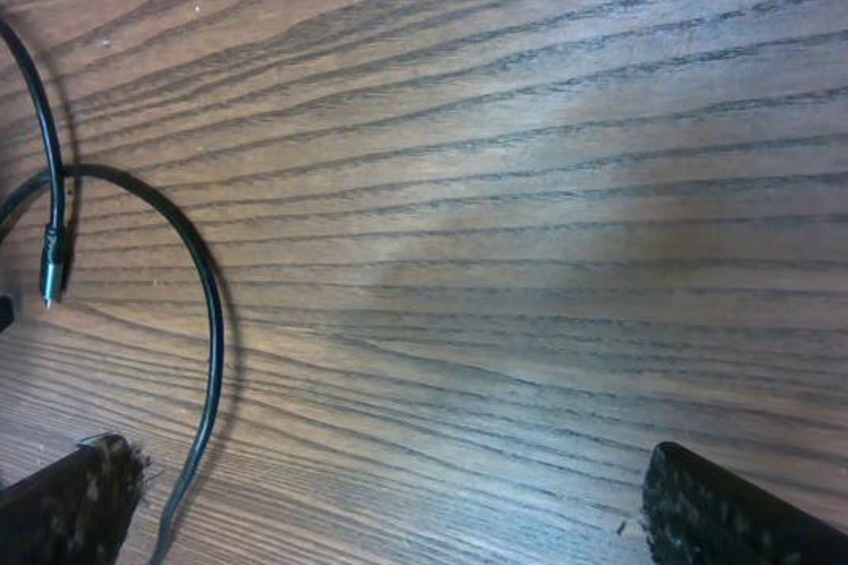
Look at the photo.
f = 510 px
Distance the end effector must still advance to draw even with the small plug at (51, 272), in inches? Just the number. 5.2
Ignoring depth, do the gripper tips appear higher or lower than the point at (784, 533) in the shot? higher
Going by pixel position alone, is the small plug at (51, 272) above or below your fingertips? above
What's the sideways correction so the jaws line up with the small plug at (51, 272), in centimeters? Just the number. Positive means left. 15.5
